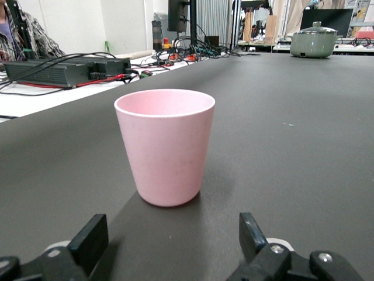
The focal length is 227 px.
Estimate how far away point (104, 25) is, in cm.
277.3
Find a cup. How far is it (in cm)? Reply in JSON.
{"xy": [166, 147], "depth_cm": 15.2}
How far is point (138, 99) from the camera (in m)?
0.192
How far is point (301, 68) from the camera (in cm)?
93.3
